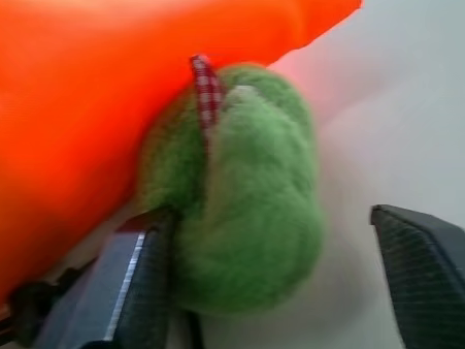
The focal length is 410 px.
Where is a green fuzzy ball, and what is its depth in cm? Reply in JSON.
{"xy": [252, 225], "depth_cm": 7.9}
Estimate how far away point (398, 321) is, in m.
0.088
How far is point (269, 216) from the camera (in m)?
0.079
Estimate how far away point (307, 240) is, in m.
0.082
